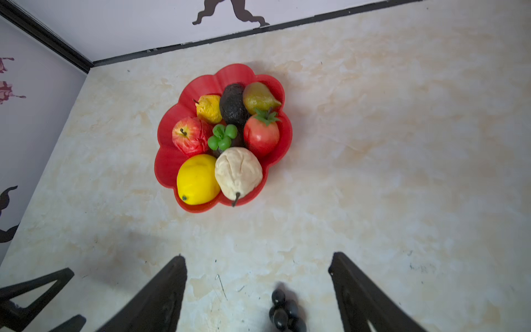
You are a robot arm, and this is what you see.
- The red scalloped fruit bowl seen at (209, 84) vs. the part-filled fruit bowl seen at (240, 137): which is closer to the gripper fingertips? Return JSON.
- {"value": "part-filled fruit bowl"}
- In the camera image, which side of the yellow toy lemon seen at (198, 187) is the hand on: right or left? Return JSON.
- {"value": "right"}
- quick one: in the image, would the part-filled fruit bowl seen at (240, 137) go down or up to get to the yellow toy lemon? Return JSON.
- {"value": "down"}
